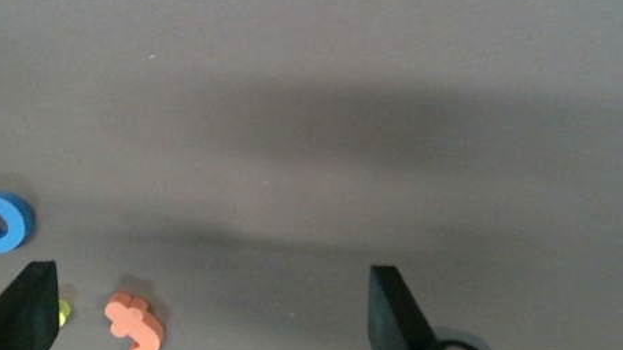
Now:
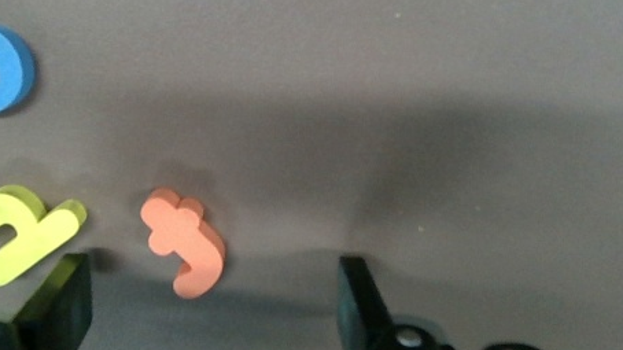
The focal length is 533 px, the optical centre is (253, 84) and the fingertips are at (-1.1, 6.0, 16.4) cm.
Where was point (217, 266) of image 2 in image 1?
[156, 343]
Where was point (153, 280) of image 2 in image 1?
out of view
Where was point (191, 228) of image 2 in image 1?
[138, 320]
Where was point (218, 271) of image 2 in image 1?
[157, 346]
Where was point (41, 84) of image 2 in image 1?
[37, 227]
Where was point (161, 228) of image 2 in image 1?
[118, 320]
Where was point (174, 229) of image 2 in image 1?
[127, 321]
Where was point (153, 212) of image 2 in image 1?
[112, 310]
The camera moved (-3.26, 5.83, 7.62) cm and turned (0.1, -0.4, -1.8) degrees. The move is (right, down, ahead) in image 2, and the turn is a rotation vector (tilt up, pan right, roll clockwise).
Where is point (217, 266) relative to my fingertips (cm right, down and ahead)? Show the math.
In image 1: (156, 343)
Lens distortion: small
Corrected for the turn = (156, 343) rotated by (-0.1, 0.4, 1.8) degrees = (152, 341)
Shift in y = 341 - 266 = 75 px
Pixels from centre = 341 - 84 = 257 px
Depth = (focal length × move down - pixels from centre × move ahead) / shift = (533 × 5.83 - 257 × 7.62) / 75 = (3107.39 - 1958.34) / 75 = 1149.05 / 75 = 15.3 cm
Right of the camera = (x - centre x) × depth / focal length = (217 - 253) × 15.3 / 533 = -1.0 cm
Down from the camera = (y - centre y) × depth / focal length = (266 - 84) × 15.3 / 533 = 5.2 cm
Offset = (right, down, depth) - fingertips = (-1.0, 5.2, 15.3) - (-1.1, 6.0, 16.4) = (0.1, -0.8, -1.1) cm
Would closing now pinch that exact spot? yes
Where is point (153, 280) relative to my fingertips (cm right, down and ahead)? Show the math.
In image 1: out of view, so can't triangulate
Depth ≈ 15.6 cm
Right of the camera = (x - centre x) × depth / focal length = (153 - 253) × 15.6 / 533 = -2.9 cm
Down from the camera = (y - centre y) × depth / focal length = (280 - 84) × 15.6 / 533 = 5.7 cm
Offset = (right, down, depth) - fingertips = (-2.9, 5.7, 15.6) - (-1.1, 6.0, 16.4) = (-1.8, -0.3, -0.8) cm
Would closing now pinch that exact spot? yes
